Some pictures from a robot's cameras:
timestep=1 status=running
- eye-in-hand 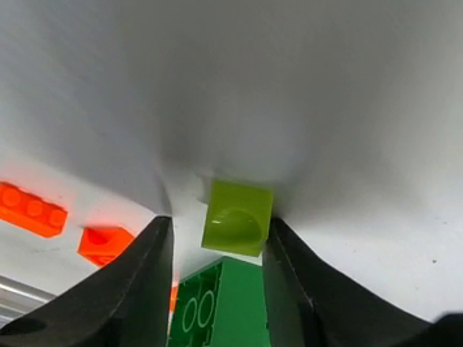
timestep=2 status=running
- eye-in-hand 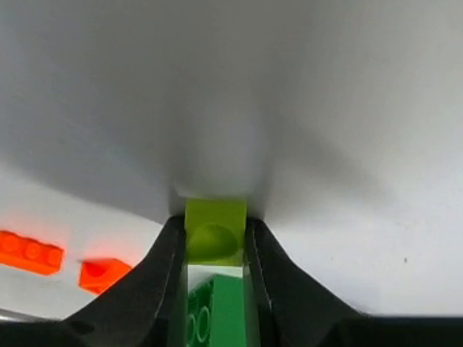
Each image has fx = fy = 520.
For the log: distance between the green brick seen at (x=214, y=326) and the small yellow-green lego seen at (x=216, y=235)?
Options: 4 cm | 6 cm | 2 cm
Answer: 6 cm
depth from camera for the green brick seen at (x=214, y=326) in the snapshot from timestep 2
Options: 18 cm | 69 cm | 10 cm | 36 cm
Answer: 18 cm
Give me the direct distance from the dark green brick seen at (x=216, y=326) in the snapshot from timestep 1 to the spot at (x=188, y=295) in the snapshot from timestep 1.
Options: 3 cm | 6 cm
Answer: 3 cm
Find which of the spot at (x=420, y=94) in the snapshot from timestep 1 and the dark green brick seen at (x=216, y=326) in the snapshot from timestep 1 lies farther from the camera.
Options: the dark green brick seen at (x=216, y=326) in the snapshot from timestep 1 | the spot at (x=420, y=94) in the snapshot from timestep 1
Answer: the dark green brick seen at (x=216, y=326) in the snapshot from timestep 1
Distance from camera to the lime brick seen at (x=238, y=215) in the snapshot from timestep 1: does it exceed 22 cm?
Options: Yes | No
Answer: No
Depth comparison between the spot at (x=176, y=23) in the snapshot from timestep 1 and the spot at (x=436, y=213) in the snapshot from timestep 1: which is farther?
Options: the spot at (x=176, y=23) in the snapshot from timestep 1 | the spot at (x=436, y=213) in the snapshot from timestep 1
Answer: the spot at (x=436, y=213) in the snapshot from timestep 1
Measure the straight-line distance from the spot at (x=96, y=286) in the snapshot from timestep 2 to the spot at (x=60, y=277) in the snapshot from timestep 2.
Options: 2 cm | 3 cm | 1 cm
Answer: 3 cm
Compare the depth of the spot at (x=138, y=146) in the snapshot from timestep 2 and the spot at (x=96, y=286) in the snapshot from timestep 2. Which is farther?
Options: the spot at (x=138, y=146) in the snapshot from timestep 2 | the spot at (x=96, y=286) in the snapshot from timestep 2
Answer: the spot at (x=96, y=286) in the snapshot from timestep 2
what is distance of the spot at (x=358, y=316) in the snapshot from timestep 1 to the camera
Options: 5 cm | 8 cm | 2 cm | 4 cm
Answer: 8 cm
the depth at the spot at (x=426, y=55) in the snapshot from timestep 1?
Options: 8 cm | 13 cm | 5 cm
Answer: 8 cm
